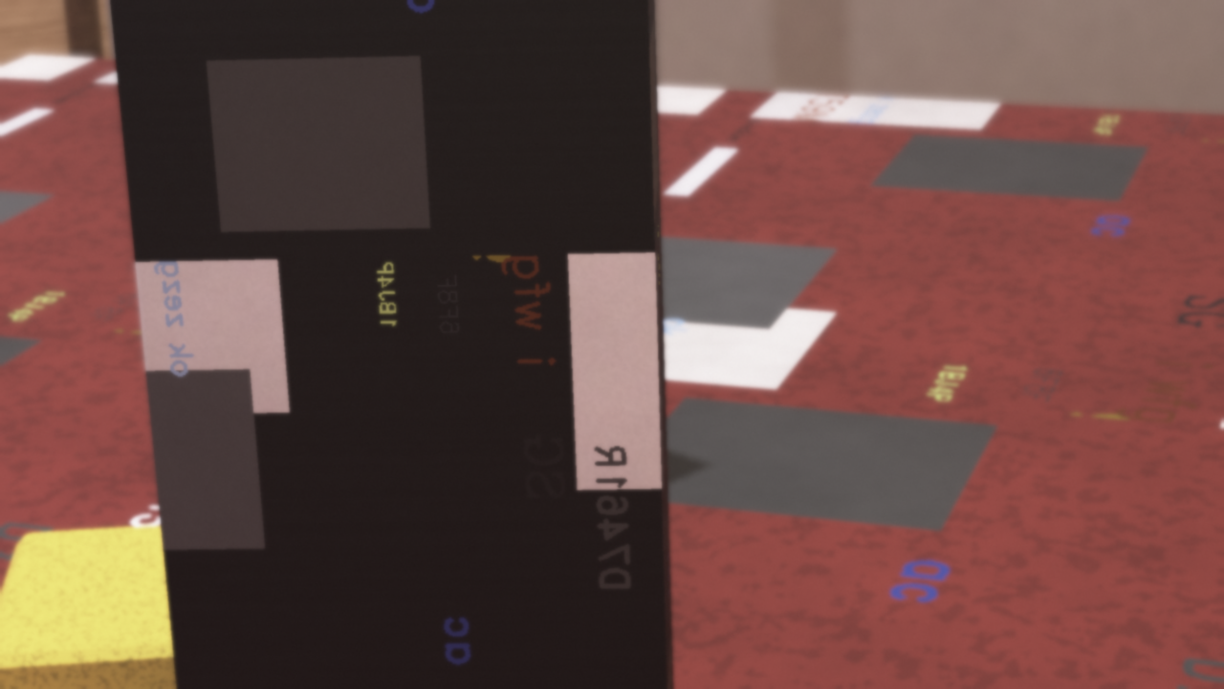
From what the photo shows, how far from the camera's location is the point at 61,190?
0.954m

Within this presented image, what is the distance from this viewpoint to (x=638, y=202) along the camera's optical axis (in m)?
0.414

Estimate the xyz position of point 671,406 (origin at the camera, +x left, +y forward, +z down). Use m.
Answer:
(-0.017, 0.722, 0.017)

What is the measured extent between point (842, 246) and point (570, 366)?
1.456ft

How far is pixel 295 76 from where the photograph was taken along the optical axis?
0.409m

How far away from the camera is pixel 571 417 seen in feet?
1.400

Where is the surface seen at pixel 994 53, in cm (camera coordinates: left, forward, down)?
(-63.7, 429.0, -48.5)

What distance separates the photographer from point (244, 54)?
1.340 feet

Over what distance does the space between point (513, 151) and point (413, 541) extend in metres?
0.070

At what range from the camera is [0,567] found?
0.631m

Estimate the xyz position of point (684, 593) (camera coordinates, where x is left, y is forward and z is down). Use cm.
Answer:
(-1.7, 60.4, 5.8)

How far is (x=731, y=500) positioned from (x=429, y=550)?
0.229 metres

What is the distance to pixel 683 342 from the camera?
77.2cm

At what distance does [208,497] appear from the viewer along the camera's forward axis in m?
0.434

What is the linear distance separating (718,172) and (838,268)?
4.89 inches

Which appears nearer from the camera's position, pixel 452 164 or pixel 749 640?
pixel 452 164

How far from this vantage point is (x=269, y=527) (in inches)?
17.15

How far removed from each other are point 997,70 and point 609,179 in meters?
3.965

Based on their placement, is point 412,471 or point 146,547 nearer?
point 412,471

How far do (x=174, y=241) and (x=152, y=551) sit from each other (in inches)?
6.05
